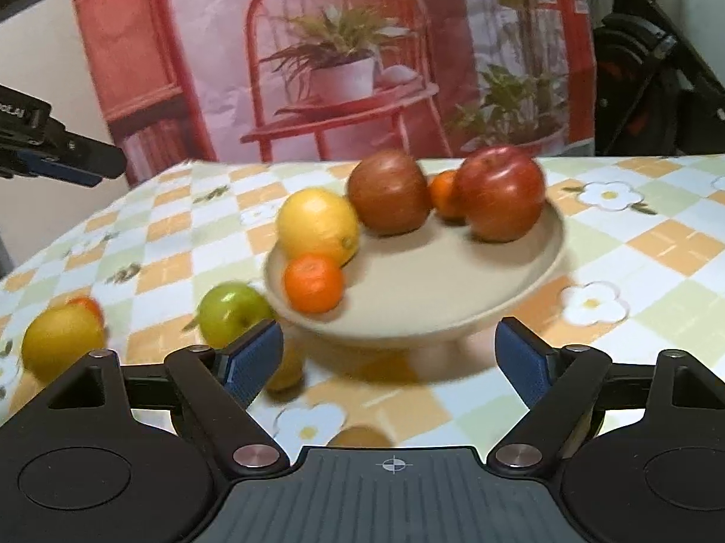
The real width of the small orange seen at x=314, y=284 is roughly 1.4 in.
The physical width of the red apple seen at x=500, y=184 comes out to 2.2 in.
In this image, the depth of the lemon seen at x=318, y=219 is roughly 11.0 in.
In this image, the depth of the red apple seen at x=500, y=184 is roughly 10.4 in.
